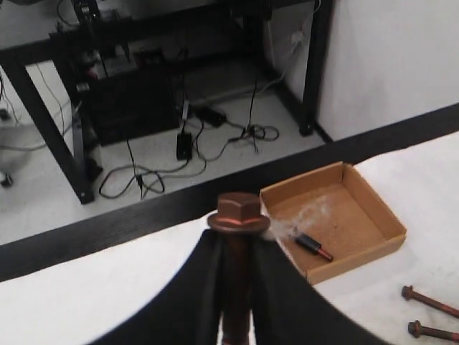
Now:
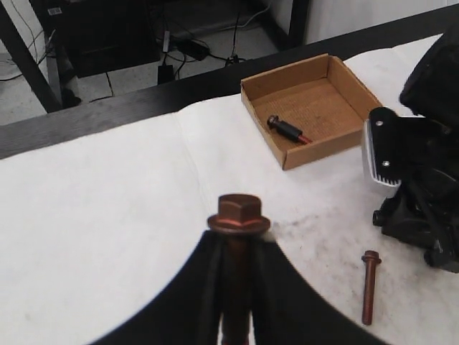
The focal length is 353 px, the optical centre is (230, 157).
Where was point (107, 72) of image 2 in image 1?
[128, 141]
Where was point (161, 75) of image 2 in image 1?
[180, 144]
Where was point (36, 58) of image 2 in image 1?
[62, 128]
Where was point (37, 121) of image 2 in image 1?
[67, 229]
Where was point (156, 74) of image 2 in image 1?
[175, 143]
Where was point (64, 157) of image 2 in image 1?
[91, 270]
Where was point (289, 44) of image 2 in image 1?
[303, 111]
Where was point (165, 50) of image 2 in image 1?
[184, 118]
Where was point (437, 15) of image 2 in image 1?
[446, 113]
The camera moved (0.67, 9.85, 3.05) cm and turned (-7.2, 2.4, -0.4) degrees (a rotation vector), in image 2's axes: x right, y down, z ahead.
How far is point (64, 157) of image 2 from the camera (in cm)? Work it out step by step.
Same point in image 1: (91, 270)
Lens distortion: small
With the camera's turn undone = (91, 270) rotated by (7.2, -2.4, 0.4) degrees = (78, 223)
Disparity in y = 223 − 157 = 66 px
Pixels from centre = 223 − 157 = 66 px
Depth = (focal length × move down − pixels from centre × move ahead) / disparity = (353 × 9.85 − 66 × 3.05) / 66 = (3477.05 − 201.3) / 66 = 3275.75 / 66 = 49.6 cm
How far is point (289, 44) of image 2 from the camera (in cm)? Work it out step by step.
Same point in image 1: (303, 111)
Lens distortion: small
With the camera's turn undone = (303, 111) rotated by (7.2, -2.4, 0.4) degrees = (290, 66)
Disparity in y = 66 − 44 = 22 px
Pixels from centre = 66 − 157 = -91 px
Depth = (focal length × move down − pixels from centre × move ahead) / disparity = (353 × 9.85 − (-91) × 3.05) / 22 = (3477.05 − (-277.55)) / 22 = 3754.6 / 22 = 170.7 cm
